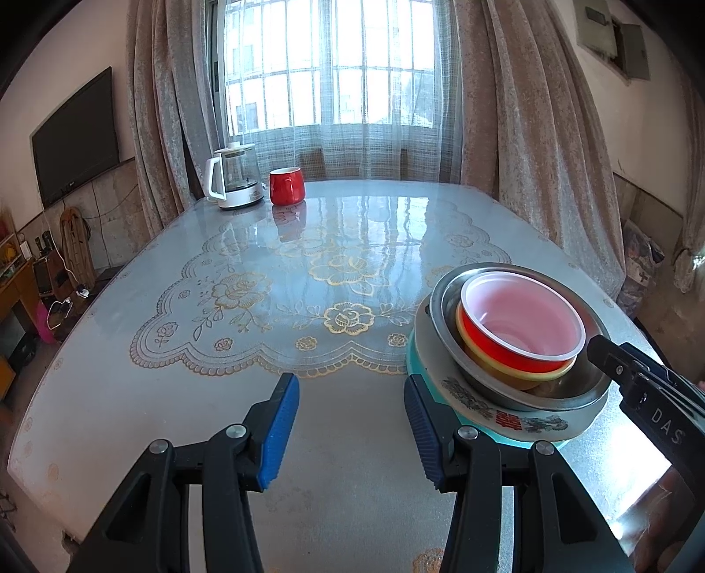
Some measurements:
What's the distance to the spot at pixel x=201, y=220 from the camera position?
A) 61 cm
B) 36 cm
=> A
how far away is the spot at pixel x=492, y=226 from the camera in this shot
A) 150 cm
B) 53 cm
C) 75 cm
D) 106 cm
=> B
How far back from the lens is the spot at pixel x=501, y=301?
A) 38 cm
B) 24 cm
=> B
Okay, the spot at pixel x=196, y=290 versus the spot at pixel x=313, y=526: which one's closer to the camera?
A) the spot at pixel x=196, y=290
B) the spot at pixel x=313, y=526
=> B
